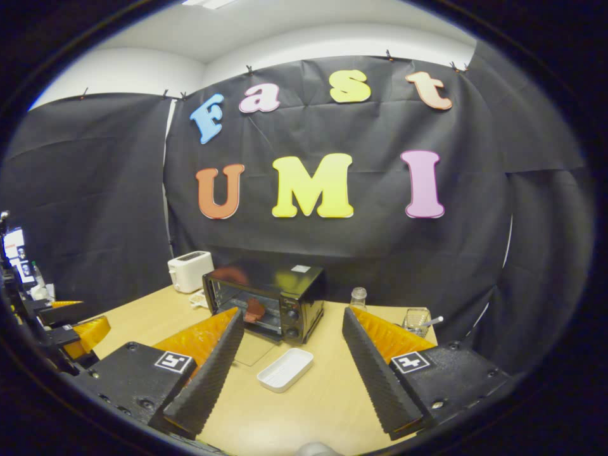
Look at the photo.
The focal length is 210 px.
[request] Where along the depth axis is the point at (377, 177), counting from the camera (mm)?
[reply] 747mm.
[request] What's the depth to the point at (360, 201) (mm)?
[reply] 780mm.
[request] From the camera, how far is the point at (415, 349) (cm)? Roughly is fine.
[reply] 8cm.
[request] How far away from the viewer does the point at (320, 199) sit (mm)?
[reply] 839mm.
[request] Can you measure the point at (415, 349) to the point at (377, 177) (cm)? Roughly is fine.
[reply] 77cm.
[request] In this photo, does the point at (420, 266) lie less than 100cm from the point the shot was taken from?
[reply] Yes.
